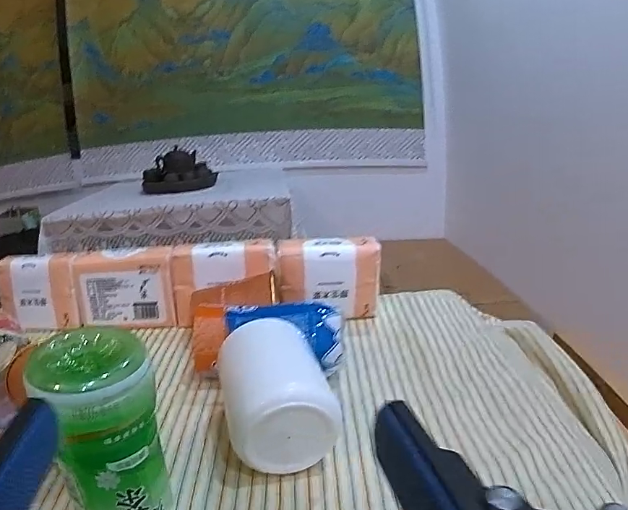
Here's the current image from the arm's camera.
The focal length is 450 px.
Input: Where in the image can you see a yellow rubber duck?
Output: yellow rubber duck not found
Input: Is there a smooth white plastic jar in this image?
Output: yes
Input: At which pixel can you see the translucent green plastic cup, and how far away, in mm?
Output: x=108, y=431, 176 mm
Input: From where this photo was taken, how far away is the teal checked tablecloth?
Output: no teal checked tablecloth visible
